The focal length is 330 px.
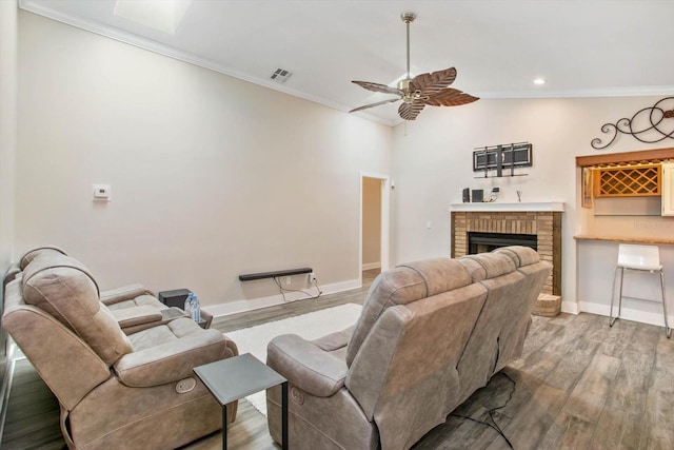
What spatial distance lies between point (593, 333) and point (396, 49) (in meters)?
4.05

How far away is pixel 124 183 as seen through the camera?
3.59 m

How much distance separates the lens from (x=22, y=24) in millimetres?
3027

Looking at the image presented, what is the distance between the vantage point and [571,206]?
15.2ft

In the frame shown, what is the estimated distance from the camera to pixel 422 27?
3539mm

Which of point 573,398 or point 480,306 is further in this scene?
point 573,398

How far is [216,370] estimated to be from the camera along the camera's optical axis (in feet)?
4.77

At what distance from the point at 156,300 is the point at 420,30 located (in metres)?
3.83

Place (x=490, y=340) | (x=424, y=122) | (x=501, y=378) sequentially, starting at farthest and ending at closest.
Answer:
(x=424, y=122)
(x=501, y=378)
(x=490, y=340)

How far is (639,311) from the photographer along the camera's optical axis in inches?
165

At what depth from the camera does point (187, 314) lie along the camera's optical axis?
9.26 feet

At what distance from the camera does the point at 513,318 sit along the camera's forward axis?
2.29 metres

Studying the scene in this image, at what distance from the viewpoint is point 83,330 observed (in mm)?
1581

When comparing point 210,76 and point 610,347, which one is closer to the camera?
point 610,347

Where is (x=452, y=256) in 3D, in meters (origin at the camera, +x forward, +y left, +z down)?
(5.70, -1.97, 0.54)

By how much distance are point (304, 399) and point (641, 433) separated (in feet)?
6.84

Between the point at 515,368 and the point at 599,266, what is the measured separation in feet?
8.87

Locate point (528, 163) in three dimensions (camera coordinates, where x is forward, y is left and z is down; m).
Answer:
(4.98, -2.86, -0.91)

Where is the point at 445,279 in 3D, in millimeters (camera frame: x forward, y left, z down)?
(1524, -499, 251)

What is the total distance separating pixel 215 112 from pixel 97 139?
1.36 m

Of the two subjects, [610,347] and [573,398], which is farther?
[610,347]

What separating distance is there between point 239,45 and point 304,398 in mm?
3885

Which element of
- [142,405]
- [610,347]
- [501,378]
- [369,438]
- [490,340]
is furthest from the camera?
[610,347]
